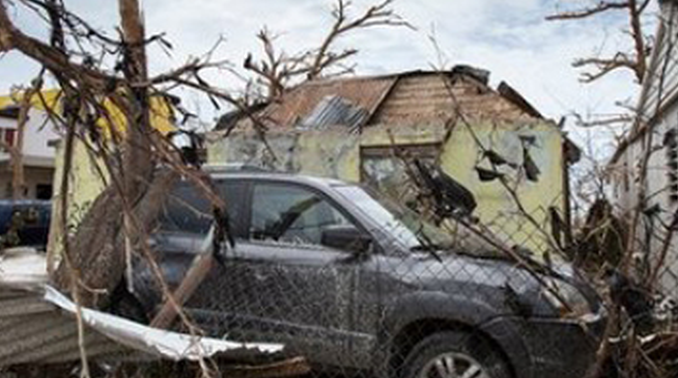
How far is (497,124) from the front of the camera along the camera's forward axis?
37.6 feet

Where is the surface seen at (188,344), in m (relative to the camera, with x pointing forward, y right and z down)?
(3.12, -0.66, 0.67)

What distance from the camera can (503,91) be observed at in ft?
57.6

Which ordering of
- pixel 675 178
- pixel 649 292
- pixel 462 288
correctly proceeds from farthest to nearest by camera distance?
pixel 675 178
pixel 462 288
pixel 649 292

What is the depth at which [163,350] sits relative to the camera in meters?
2.98

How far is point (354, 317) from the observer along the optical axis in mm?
5064

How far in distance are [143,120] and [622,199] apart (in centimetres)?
1328

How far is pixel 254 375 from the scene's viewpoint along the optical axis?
3730 mm

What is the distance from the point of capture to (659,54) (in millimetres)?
11010

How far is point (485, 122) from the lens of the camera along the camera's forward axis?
469 inches

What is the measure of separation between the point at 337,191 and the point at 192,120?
7.36 ft

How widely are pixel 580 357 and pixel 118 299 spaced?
3519 millimetres

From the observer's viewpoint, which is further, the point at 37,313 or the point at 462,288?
the point at 462,288

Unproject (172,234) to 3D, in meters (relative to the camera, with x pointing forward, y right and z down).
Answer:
(6.06, -1.43, 0.38)

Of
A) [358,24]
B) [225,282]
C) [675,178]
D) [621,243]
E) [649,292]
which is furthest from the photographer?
[358,24]

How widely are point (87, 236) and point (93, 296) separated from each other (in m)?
0.40

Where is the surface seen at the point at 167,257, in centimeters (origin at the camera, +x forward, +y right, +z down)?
(594, -144, 56)

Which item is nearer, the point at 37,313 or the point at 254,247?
the point at 37,313

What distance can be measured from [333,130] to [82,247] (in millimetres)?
8614

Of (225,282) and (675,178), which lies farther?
(675,178)

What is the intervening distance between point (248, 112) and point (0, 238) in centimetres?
1122

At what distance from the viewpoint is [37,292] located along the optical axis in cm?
349

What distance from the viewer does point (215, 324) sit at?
558cm
